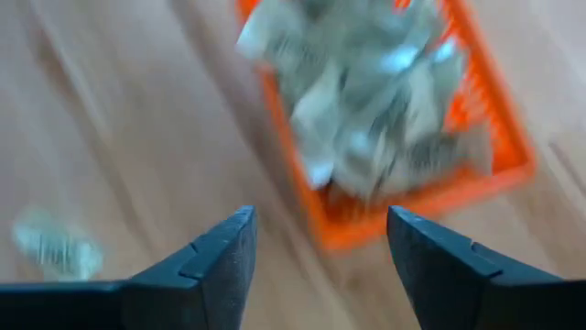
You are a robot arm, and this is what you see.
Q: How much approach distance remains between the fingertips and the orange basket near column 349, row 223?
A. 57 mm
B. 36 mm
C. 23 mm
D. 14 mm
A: B
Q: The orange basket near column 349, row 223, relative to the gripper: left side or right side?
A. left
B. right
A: B
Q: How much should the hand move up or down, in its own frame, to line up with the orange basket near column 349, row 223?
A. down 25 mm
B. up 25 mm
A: A
